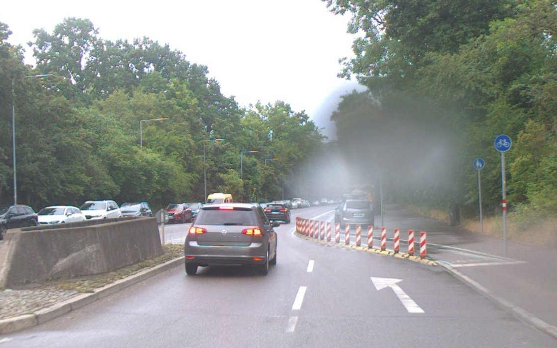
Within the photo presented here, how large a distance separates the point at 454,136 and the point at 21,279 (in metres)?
25.6

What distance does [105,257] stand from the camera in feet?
49.0

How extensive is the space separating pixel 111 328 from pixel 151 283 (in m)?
5.24

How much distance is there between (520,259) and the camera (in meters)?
19.0

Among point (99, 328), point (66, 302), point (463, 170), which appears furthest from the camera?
point (463, 170)

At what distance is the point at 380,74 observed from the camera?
55987 millimetres

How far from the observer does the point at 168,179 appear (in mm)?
69041

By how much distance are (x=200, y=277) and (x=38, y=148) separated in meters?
33.0

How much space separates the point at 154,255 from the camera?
18553mm

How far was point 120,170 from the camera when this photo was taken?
198 feet

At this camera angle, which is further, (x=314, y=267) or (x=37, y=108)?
(x=37, y=108)

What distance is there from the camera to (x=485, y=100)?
34162 millimetres

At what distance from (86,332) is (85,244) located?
16.2 feet

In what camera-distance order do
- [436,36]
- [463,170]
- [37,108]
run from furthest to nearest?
1. [37,108]
2. [436,36]
3. [463,170]

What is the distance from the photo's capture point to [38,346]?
873 cm

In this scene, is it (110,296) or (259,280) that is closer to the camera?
(110,296)

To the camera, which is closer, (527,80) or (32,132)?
(527,80)

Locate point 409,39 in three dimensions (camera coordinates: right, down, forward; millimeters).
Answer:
(7060, -6886, 43010)

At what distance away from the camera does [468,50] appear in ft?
123

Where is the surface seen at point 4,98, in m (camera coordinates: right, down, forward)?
(-14.33, -3.73, 42.43)

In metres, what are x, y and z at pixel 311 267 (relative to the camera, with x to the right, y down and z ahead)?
(0.76, 2.07, 18.38)

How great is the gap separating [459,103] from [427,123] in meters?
1.61

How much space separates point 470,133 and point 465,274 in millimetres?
18489
